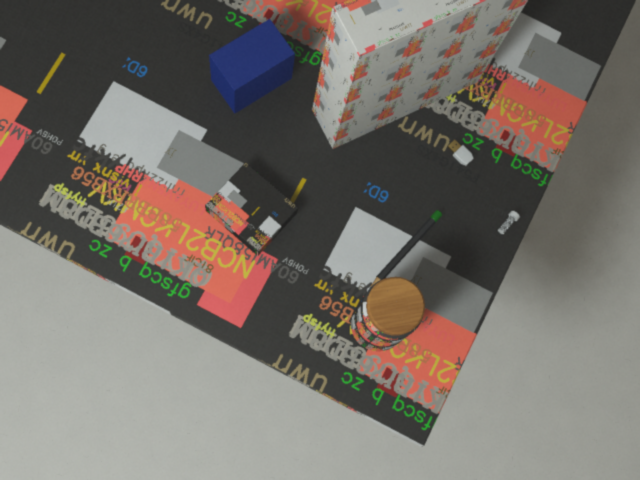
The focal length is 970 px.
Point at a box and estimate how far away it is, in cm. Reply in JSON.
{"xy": [251, 209], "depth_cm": 111.1}
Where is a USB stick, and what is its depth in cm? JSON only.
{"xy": [460, 152], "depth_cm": 116.7}
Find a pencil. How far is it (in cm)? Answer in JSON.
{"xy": [408, 246], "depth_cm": 113.6}
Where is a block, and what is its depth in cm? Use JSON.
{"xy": [252, 65], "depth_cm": 110.0}
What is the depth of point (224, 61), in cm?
109.8
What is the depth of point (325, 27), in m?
1.199
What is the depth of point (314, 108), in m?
1.159
